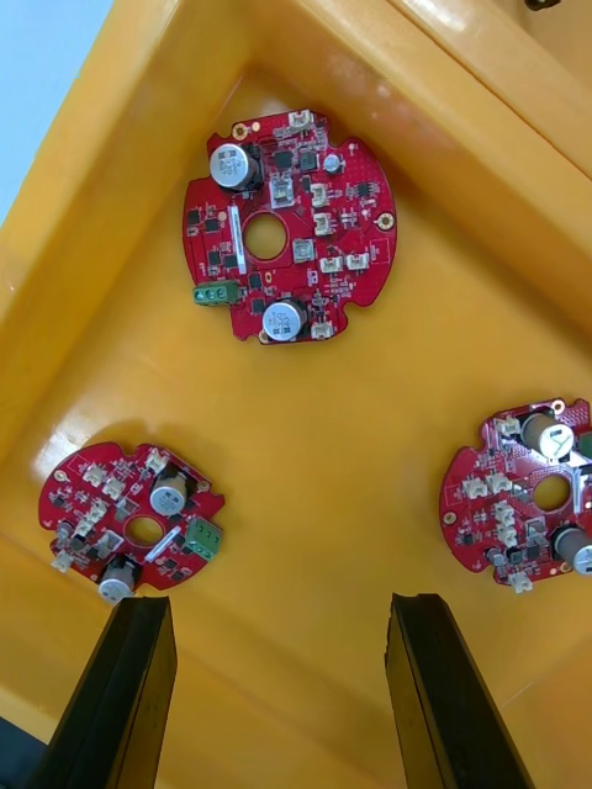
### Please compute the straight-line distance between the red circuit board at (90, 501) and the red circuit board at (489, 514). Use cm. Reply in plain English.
The vector from the red circuit board at (90, 501) to the red circuit board at (489, 514) has a length of 19.2 cm.

